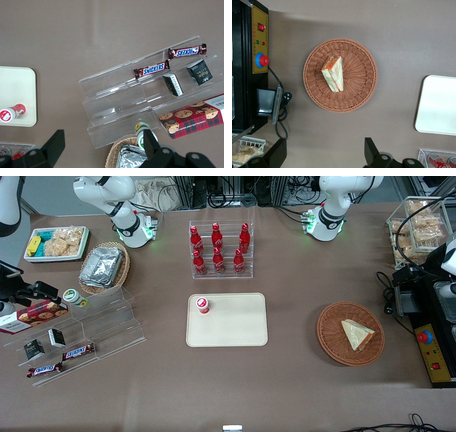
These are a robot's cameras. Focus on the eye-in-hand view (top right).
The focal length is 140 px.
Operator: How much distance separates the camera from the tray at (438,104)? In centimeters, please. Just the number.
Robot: 59.8
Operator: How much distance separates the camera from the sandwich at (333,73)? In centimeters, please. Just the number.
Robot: 46.0
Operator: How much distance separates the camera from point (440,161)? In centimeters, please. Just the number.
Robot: 60.6
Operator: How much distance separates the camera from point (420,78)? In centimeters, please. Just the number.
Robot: 58.7
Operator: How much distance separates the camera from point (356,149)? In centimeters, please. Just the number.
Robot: 63.2
